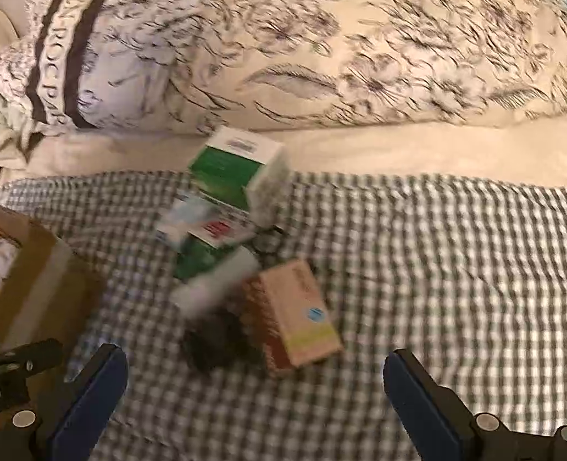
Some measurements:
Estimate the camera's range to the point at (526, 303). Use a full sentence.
The depth at the point at (526, 303) is 31.1 cm.
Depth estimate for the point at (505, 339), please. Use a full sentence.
Measured from the camera, the point at (505, 339) is 29.4 cm away.
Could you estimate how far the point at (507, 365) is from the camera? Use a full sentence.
The point at (507, 365) sits 28.0 cm from the camera.
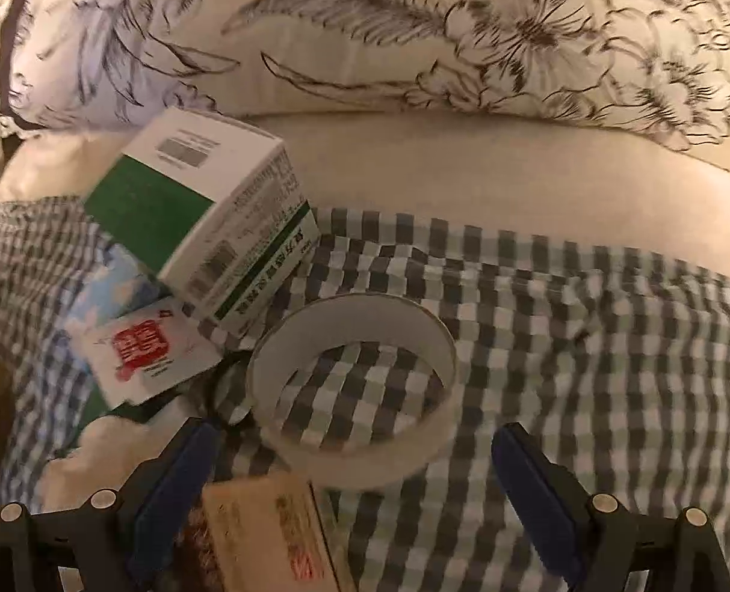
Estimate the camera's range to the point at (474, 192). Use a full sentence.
The depth at the point at (474, 192) is 19.6 cm.
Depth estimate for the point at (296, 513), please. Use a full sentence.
Measured from the camera, the point at (296, 513) is 12.5 cm away.
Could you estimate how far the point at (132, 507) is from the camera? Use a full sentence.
The point at (132, 507) sits 5.8 cm from the camera.
